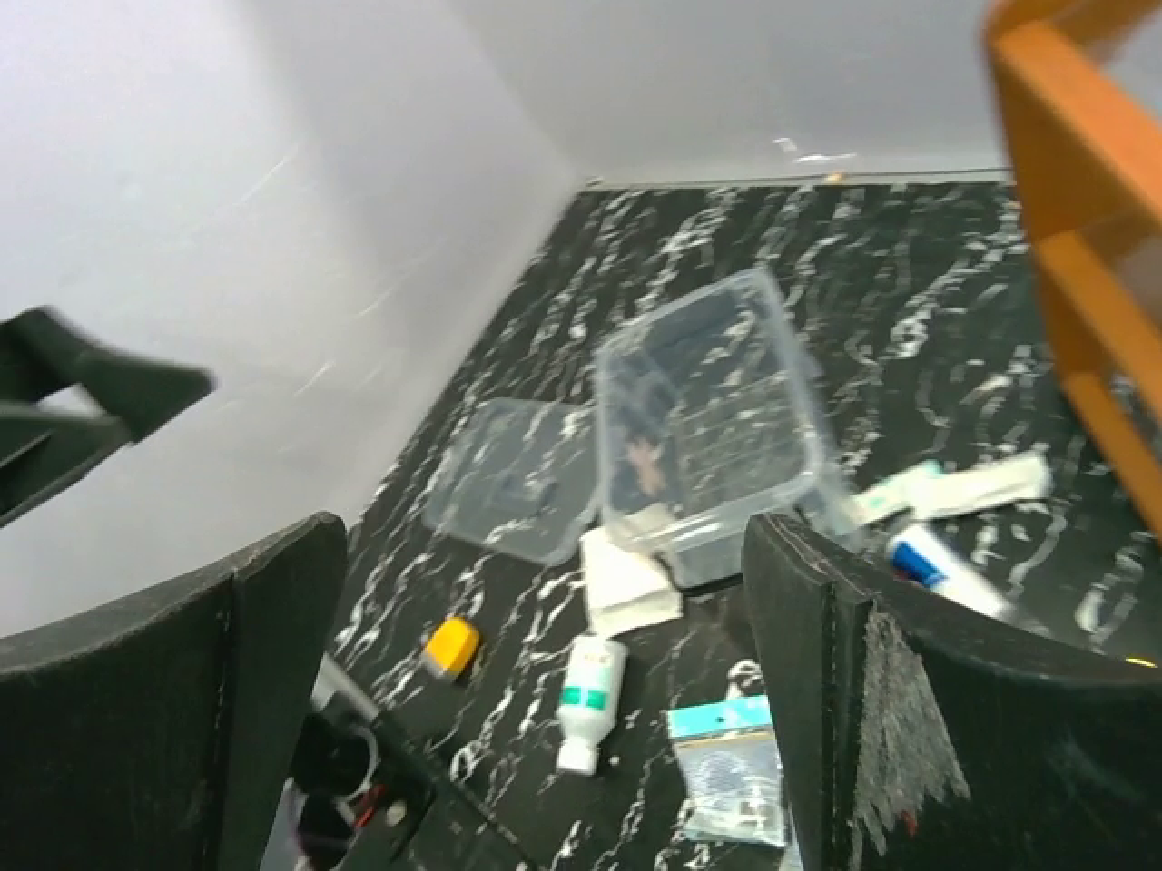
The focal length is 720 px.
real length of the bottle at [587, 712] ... 99 millimeters
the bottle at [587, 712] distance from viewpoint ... 545 millimeters
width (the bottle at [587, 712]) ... 42 millimeters
